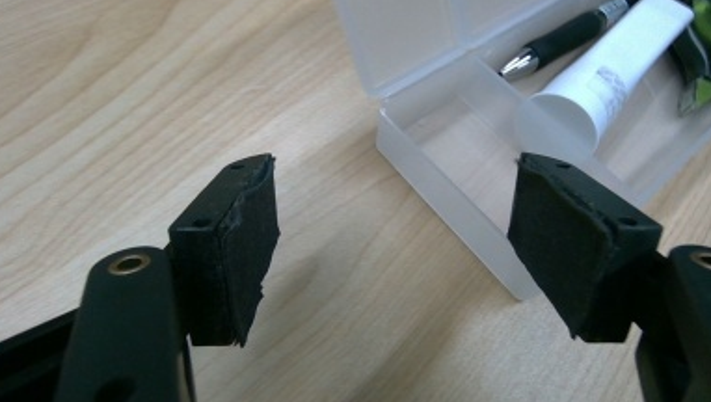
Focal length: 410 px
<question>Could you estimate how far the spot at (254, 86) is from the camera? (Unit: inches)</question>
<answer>Close to 5.8 inches.</answer>
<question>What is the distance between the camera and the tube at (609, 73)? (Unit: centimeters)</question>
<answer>The tube at (609, 73) sits about 12.8 centimeters away.</answer>
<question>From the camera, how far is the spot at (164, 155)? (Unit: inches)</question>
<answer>Looks like 5.2 inches.</answer>
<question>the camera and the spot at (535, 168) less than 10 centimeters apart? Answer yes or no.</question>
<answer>yes</answer>
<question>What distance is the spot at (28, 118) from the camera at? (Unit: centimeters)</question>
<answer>Somewhere near 13.6 centimeters.</answer>
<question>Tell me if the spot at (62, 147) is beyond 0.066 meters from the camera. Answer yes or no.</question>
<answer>yes</answer>
